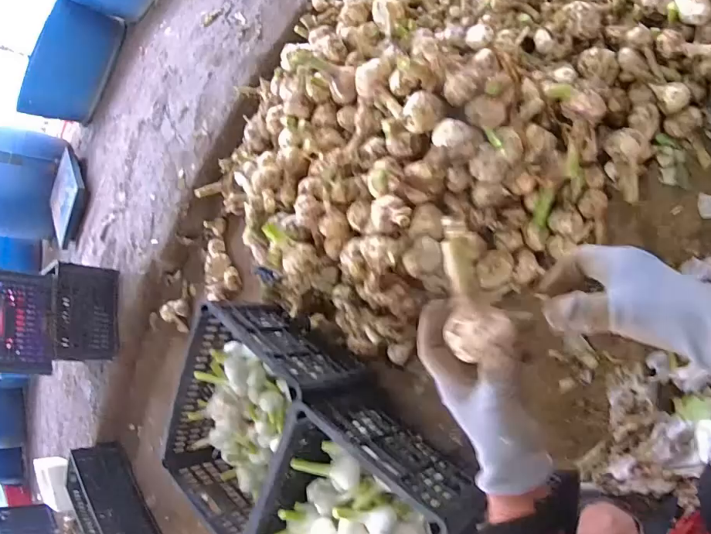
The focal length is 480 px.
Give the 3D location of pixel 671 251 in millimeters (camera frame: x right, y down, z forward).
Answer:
(457, -22, 584)

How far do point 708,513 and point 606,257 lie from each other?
29.5 cm

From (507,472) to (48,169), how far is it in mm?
2099

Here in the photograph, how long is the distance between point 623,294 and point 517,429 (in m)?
0.133

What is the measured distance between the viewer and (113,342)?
1290mm

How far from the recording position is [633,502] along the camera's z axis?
54.4 centimetres

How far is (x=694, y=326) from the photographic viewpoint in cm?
23.6

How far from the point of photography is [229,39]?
3.768 ft

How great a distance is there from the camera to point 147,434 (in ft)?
4.550

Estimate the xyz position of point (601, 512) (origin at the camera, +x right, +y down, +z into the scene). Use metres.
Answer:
(0.323, 0.350, 0.535)

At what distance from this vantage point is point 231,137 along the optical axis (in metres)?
1.088

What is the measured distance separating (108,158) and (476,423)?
1674 millimetres

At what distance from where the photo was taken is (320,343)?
3.092 ft

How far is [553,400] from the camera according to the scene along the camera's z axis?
26.40 inches

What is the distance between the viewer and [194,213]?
1.153m

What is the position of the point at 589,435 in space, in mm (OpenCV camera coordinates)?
(351, 268, 643)
